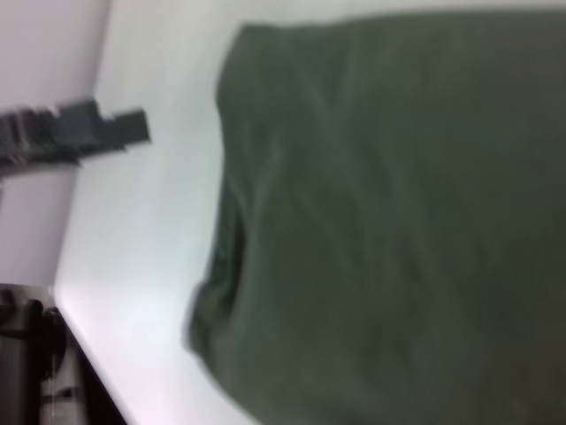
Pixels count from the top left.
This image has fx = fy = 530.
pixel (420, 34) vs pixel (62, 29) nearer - Pixel (420, 34)
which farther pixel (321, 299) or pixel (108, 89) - Pixel (108, 89)
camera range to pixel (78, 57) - 67.3 cm
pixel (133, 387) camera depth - 46.6 cm
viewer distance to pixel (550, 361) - 18.8 cm
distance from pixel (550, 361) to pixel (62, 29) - 65.1 cm
